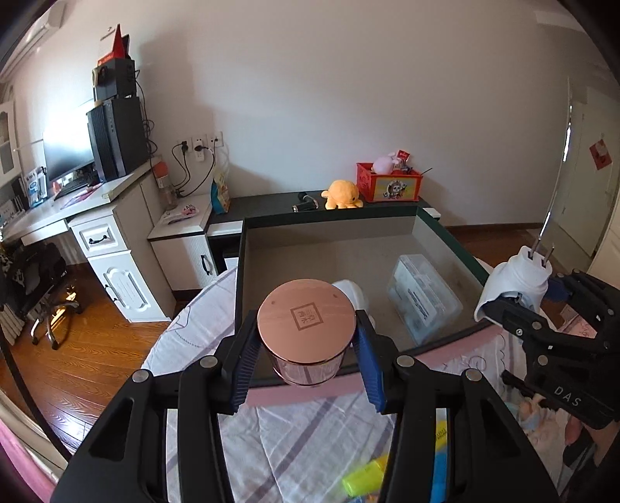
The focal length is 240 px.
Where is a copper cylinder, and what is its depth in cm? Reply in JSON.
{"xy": [306, 320], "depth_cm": 10.7}
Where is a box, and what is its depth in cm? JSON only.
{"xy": [397, 185], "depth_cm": 116.4}
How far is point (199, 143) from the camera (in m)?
1.073
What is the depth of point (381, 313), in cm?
25.2
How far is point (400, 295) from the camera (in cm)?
24.2
